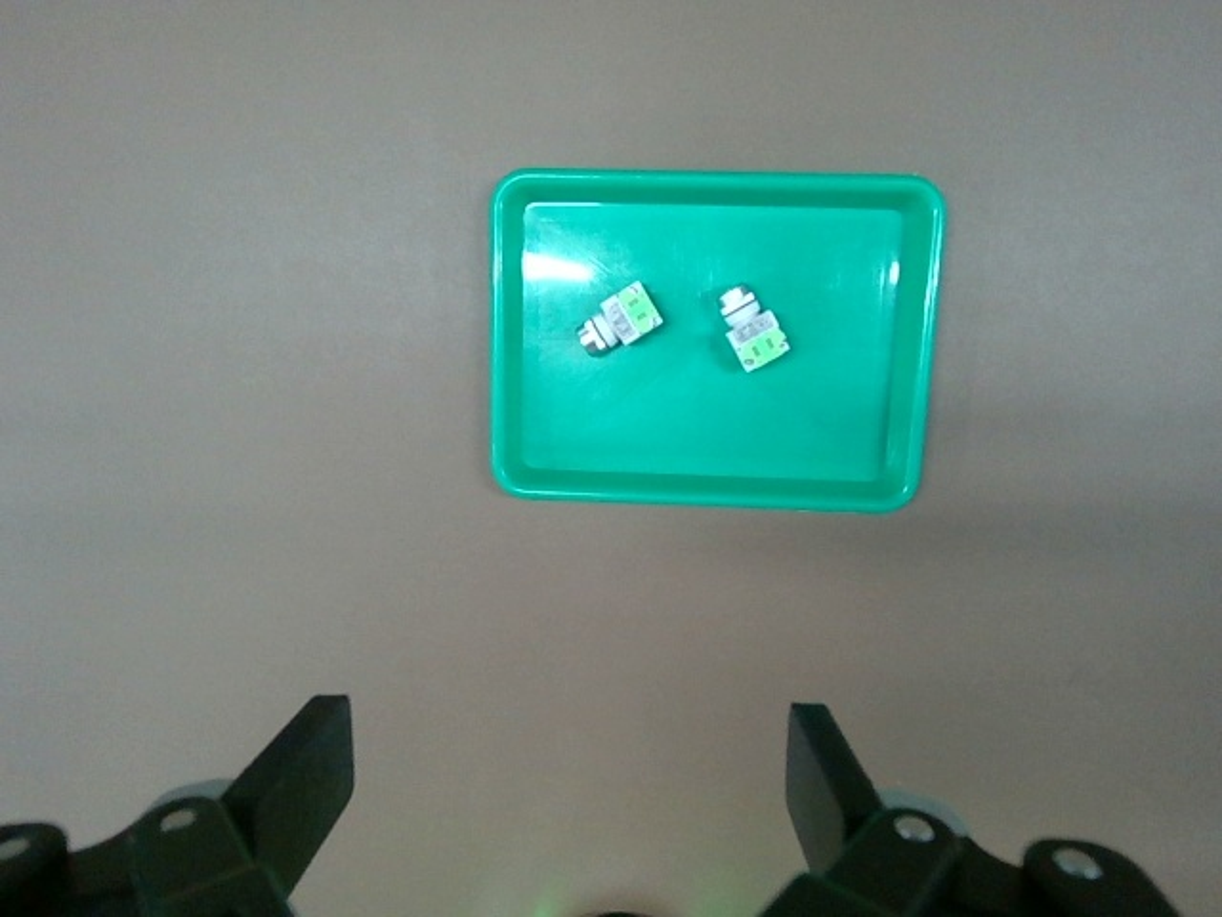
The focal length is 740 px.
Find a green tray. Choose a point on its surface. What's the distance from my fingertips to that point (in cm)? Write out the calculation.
Where the fingertips would meet: pixel (570, 746), depth ≈ 16.4 cm
Green tray: pixel (655, 421), depth ≈ 60.2 cm
Ahead = object depth − fingertip depth = 60.2 − 16.4 = 43.8 cm
Right of the fingertips ≈ 4.2 cm
Down from the fingertips ≈ -9.9 cm
Total distance = √(ahead² + right² + down²) = √(43.8² + 4.2² + (-9.9)²) = 45.1 cm
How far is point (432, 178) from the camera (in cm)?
57.6
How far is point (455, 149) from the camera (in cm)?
57.1
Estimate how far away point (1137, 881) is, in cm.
9.4
